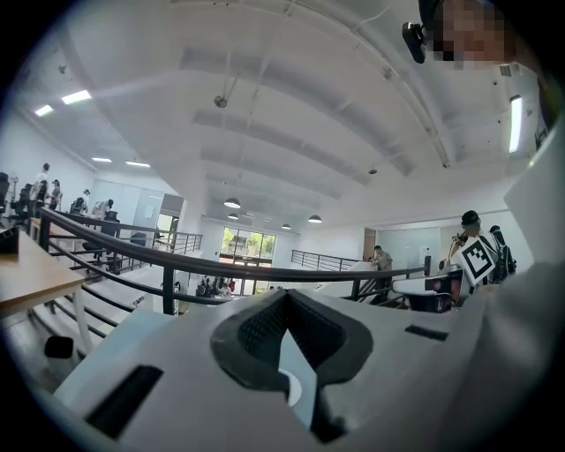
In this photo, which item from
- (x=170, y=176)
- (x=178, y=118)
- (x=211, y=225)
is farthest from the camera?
(x=211, y=225)

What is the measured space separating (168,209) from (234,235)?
354.4 cm

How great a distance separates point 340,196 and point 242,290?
788.3 centimetres

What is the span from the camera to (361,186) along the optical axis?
15.290 ft

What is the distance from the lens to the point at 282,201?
6958 mm

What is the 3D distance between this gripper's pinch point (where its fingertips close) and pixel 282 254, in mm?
7810

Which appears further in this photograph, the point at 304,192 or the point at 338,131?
the point at 304,192

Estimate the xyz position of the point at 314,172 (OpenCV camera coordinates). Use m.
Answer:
(1.066, -1.818, 4.381)

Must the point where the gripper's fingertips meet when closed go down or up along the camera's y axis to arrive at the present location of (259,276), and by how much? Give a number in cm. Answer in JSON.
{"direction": "down", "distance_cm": 24.6}

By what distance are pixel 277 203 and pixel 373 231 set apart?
494.9cm

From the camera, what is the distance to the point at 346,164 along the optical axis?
12.079 feet

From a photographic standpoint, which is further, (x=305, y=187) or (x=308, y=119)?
(x=305, y=187)

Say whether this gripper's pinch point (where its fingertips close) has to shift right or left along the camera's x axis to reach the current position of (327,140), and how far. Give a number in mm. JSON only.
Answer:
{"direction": "right", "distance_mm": 1061}

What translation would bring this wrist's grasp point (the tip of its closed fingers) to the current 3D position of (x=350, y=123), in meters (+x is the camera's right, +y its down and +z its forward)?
(1.295, -2.068, 1.995)

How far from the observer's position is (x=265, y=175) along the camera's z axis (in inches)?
179.78

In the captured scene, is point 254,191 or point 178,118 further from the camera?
point 254,191

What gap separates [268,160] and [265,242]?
4.806 meters

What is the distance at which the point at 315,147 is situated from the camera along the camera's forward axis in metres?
3.264

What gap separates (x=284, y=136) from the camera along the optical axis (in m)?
3.033

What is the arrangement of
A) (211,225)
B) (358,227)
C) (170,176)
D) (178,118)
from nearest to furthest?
1. (178,118)
2. (170,176)
3. (358,227)
4. (211,225)

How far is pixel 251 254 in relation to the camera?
7443 mm

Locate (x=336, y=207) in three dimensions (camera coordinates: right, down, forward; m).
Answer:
(2.412, -0.833, 5.839)

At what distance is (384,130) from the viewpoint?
2.072m

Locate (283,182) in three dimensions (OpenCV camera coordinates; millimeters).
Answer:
(3, -1704, 5160)

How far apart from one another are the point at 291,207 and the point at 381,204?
14.409 feet

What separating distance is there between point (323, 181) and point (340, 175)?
0.779 meters

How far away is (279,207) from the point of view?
7368 mm
